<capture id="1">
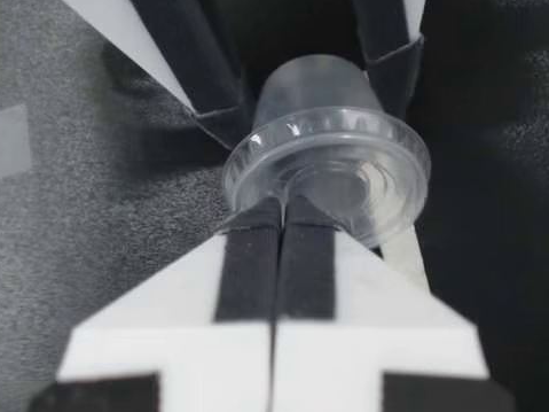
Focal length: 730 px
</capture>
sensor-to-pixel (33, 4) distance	231 mm
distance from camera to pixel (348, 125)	132 mm
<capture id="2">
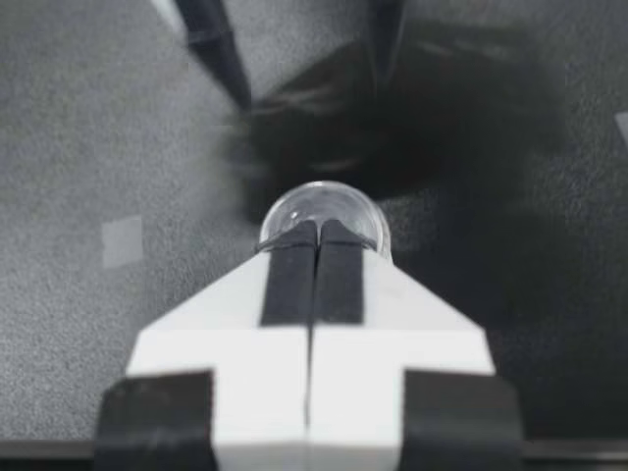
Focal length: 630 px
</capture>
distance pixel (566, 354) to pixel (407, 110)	116 mm
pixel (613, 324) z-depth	218 mm
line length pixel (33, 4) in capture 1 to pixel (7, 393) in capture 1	119 mm
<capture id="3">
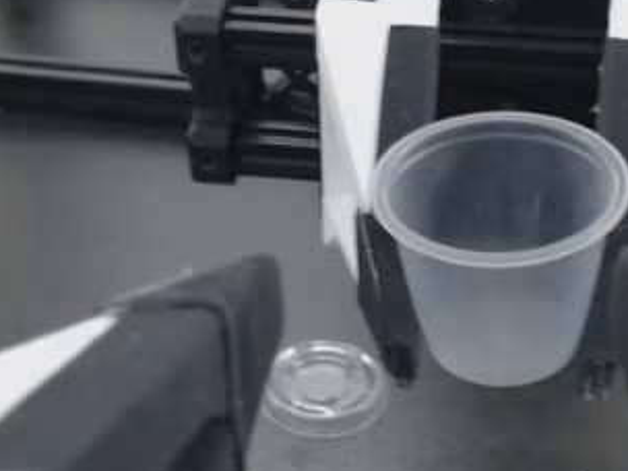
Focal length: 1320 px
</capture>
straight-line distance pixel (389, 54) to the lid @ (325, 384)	248 mm
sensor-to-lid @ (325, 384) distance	487 mm
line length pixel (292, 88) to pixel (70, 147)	350 mm
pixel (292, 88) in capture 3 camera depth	300 mm
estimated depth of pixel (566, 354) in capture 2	218 mm
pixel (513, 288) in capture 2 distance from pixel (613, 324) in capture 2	36 mm
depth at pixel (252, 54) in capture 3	284 mm
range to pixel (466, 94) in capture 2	260 mm
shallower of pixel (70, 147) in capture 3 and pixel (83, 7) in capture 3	Pixel (70, 147) in capture 3
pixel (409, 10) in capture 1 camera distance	150 mm
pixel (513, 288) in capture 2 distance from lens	230 mm
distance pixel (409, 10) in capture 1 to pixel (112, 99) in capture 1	100 mm
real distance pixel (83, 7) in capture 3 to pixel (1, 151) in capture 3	163 mm
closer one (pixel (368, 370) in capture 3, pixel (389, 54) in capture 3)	Pixel (389, 54) in capture 3
